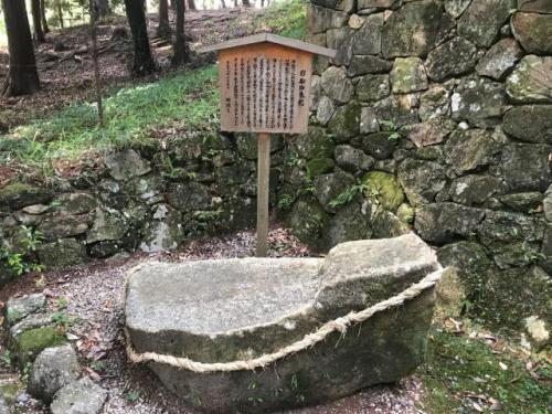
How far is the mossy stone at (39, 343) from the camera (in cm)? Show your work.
Edge pixels: (16, 353), (60, 328)
Real size: about 39.4 cm
Apparent size = sqrt((60 - 16)^2 + (353 - 328)^2) = 51 px
Focal length: about 430 px
Distance from the camera = focal length * real size / apparent size = 430 * 39.4 / 51 = 332.2 cm
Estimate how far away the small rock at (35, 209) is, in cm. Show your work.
Edge pixels: (22, 211), (49, 206)
Real size: about 27.7 cm
Apparent size = sqrt((49 - 22)^2 + (211 - 206)^2) = 27 px
Distance from the camera = focal length * real size / apparent size = 430 * 27.7 / 27 = 441.1 cm
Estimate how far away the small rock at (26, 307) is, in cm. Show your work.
Edge pixels: (5, 315), (45, 295)
Real size: about 39.1 cm
Apparent size = sqrt((45 - 5)^2 + (315 - 295)^2) = 45 px
Distance from the camera = focal length * real size / apparent size = 430 * 39.1 / 45 = 373.6 cm
